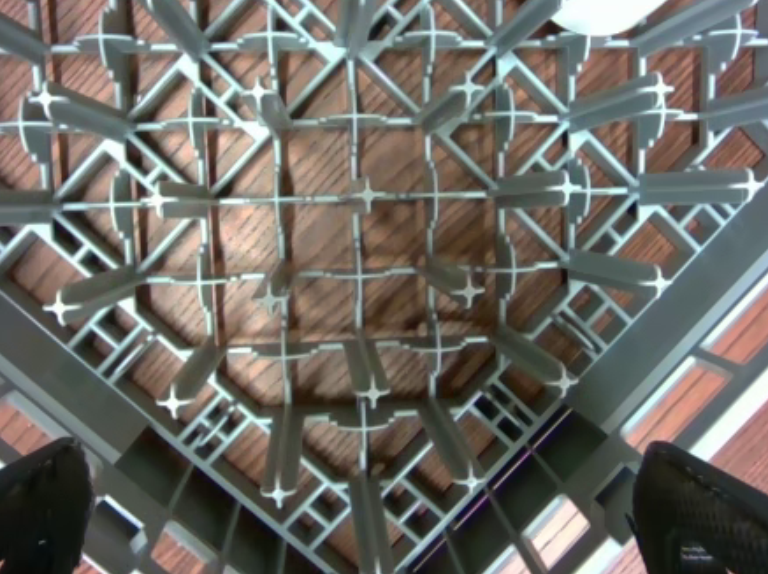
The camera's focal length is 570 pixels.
Is the grey rack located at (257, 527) right of the gripper or left of it? Answer in a sentence.
The grey rack is positioned to the gripper's left.
The grey rack — how far ahead of the fingertips along the approach axis (mm)? Answer in a sentence.
The axial distance from the jaws to the grey rack is 139mm.
